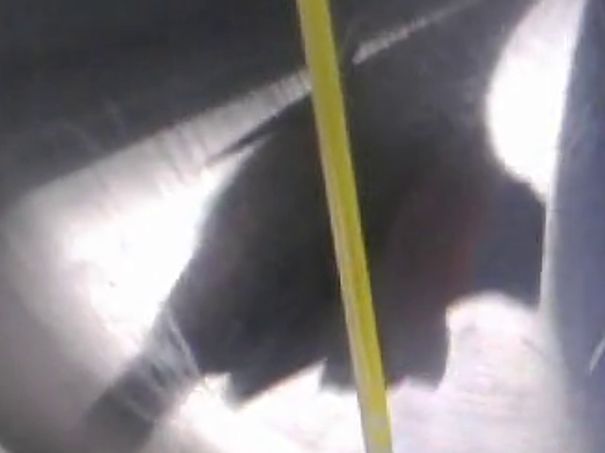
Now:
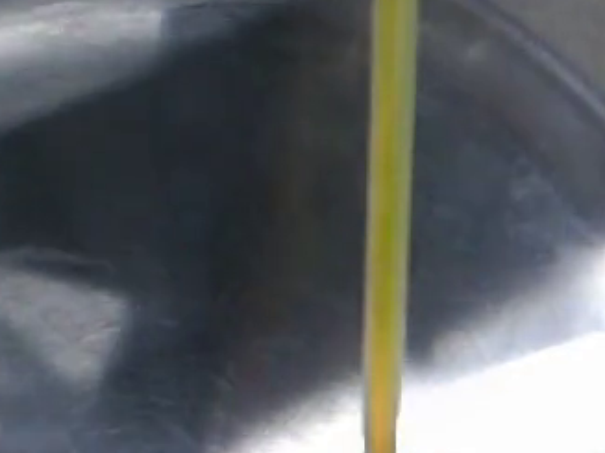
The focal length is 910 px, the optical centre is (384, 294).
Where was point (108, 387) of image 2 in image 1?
out of view
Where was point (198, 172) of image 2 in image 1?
out of view
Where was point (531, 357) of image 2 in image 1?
out of view
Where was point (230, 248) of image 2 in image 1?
out of view
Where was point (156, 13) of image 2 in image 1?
out of view
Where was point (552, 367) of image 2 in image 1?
out of view
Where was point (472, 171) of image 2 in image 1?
out of view
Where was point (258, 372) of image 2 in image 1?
out of view
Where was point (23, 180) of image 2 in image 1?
out of view
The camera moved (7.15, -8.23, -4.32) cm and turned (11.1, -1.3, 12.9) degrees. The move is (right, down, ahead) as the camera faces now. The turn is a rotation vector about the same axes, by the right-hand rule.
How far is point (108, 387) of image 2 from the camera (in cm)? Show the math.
Match in image 1: out of view, so can't triangulate
Depth ≈ 19.5 cm
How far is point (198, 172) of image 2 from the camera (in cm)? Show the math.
Match in image 1: out of view, so can't triangulate
Depth ≈ 19.1 cm
